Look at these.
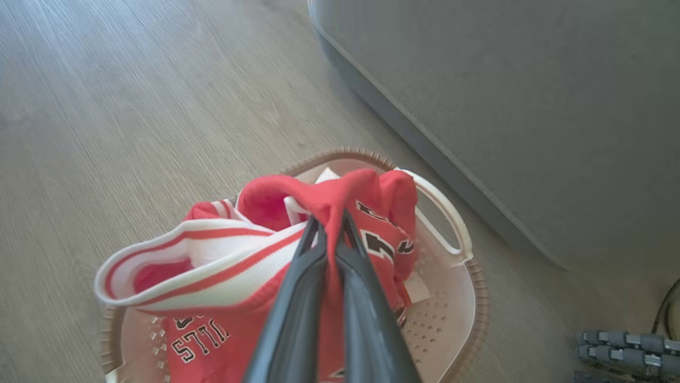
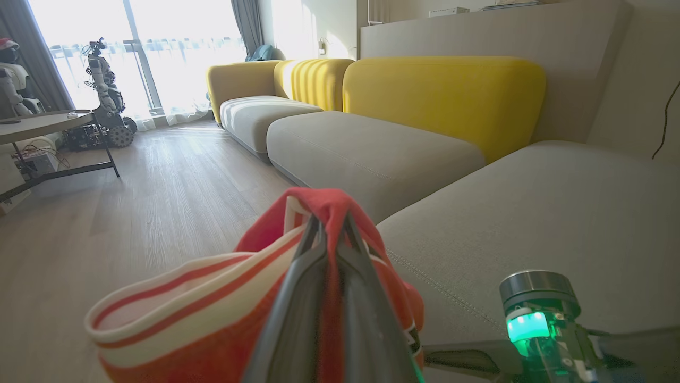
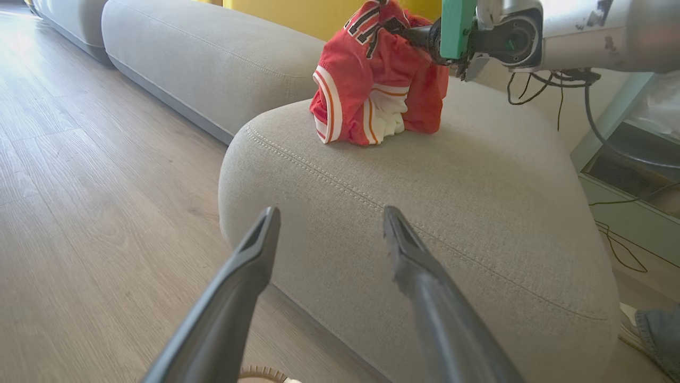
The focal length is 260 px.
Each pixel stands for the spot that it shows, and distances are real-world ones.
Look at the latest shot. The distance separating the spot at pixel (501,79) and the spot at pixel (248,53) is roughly 103.3cm.
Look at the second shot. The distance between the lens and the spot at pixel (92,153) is 245.0cm.
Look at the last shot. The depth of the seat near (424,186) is 34.4cm.
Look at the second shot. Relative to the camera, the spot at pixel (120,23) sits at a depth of 289.2cm.
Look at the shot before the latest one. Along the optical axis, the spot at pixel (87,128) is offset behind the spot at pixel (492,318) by 209.9cm.
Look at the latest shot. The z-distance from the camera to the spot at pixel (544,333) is 26.8cm.
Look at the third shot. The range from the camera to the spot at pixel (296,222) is 37.8cm.
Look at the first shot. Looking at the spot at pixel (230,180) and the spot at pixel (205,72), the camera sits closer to the spot at pixel (230,180).
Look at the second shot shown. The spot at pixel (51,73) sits 248.4cm from the camera.
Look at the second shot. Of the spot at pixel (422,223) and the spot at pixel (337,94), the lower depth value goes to the spot at pixel (422,223).
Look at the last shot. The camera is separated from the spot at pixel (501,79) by 110.6cm.
